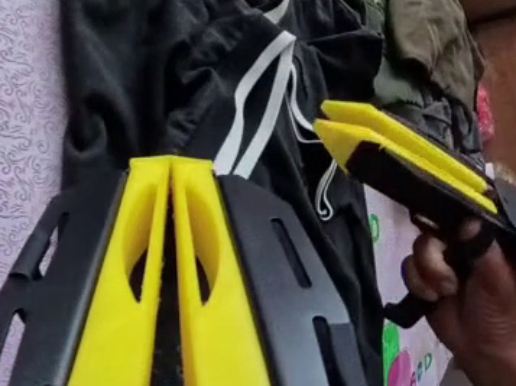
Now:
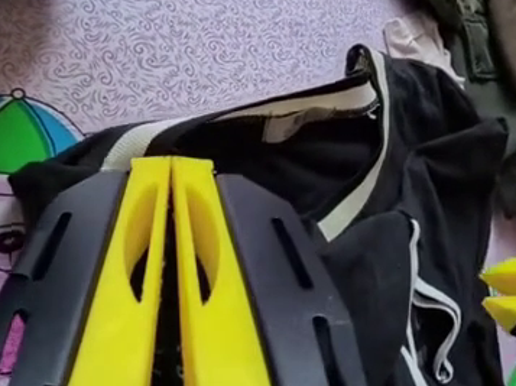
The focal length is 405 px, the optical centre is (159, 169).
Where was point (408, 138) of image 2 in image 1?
[303, 29]
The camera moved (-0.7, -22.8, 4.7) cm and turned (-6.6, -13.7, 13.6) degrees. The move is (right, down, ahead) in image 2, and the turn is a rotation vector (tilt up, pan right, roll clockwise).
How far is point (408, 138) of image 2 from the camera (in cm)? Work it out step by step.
In image 1: (303, 29)
Lens distortion: too large to triangulate
Estimated depth: about 31.2 cm
